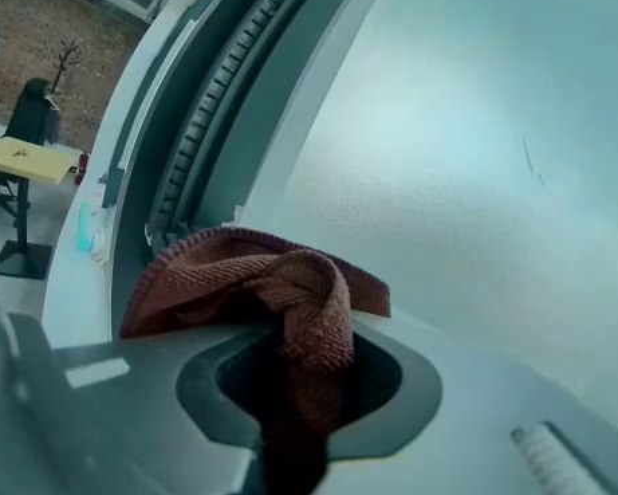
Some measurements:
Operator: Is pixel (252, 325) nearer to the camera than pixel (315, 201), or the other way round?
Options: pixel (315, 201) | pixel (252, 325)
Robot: pixel (252, 325)
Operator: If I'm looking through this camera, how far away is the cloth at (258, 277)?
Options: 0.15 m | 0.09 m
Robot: 0.09 m
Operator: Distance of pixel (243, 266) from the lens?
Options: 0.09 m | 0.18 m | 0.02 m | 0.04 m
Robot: 0.09 m
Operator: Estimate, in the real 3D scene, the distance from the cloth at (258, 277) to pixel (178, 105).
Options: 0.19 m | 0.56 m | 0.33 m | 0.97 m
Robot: 0.19 m
